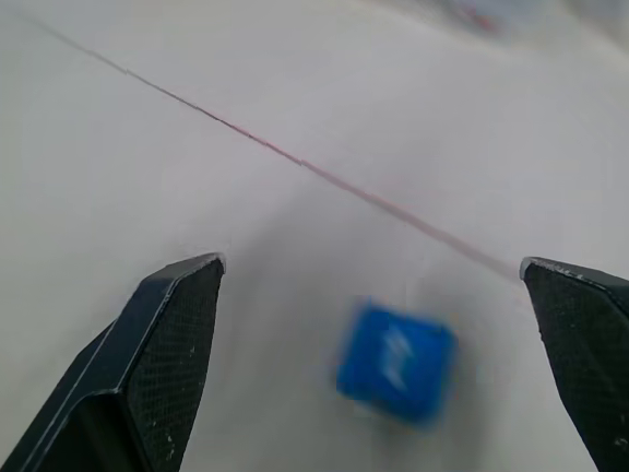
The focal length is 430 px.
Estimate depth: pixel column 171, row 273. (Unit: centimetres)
roughly 8.0 centimetres
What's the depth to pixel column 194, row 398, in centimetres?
roughly 7.8 centimetres
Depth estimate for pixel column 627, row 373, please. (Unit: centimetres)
roughly 6.8 centimetres
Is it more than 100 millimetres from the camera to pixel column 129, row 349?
no
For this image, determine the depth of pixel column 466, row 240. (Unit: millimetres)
roughly 153 millimetres
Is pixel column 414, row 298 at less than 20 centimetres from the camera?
yes
